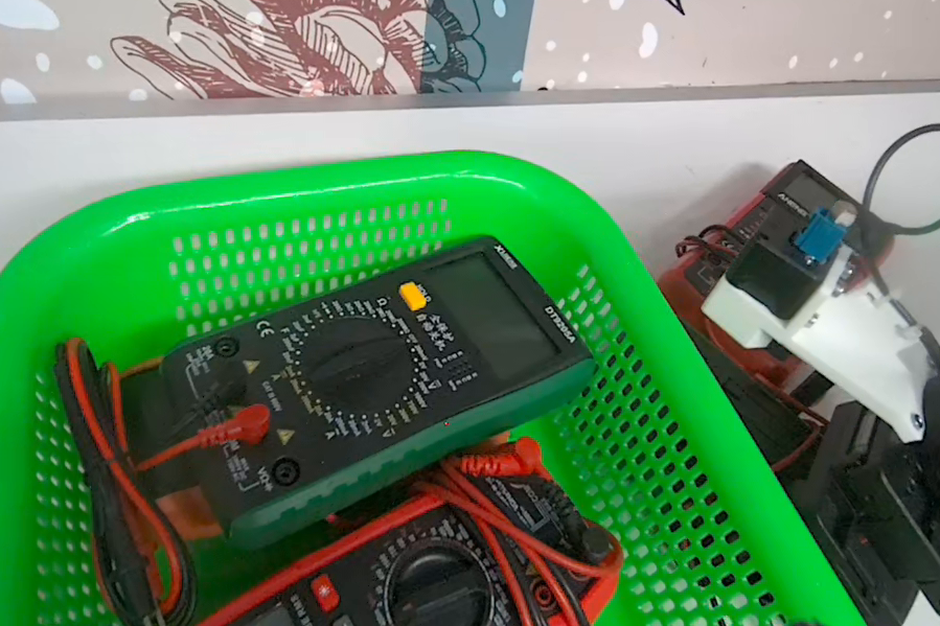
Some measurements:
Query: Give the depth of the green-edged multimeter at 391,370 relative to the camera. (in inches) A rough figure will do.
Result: 11 in
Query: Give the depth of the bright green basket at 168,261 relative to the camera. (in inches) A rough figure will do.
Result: 12 in
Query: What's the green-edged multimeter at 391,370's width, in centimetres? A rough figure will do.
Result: 8 cm
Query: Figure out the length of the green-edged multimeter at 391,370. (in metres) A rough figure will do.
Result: 0.18 m
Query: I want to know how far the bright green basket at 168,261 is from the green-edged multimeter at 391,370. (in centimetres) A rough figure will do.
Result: 11 cm
